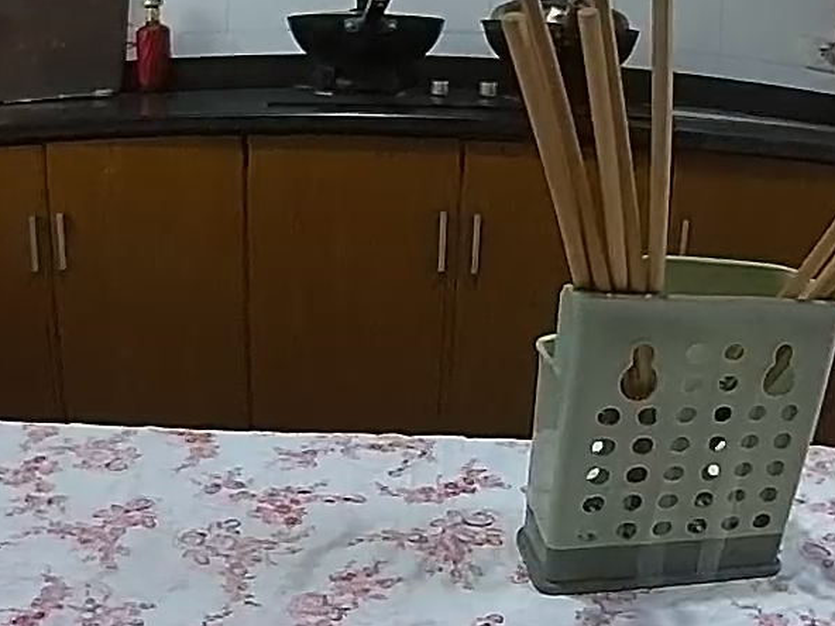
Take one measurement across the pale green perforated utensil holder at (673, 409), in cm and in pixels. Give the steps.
Actual span ≈ 15.5 cm
Opposite edges: (667, 583), (699, 259)
Span in the image = √((699 - 667)² + (583 - 259)²) = 326 px
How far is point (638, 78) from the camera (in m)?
1.933
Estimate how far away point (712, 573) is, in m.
0.399
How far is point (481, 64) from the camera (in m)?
1.843
